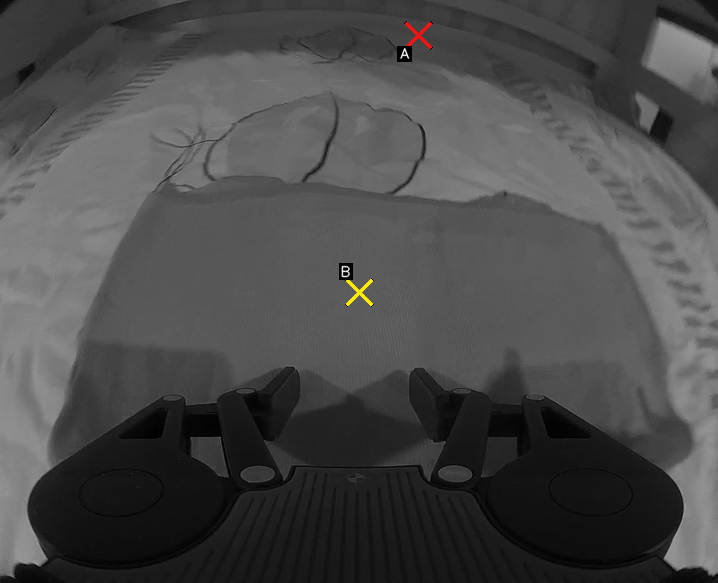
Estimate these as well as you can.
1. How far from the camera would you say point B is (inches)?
7.7 inches
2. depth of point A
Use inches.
28.0 inches
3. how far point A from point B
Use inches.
36.7 inches
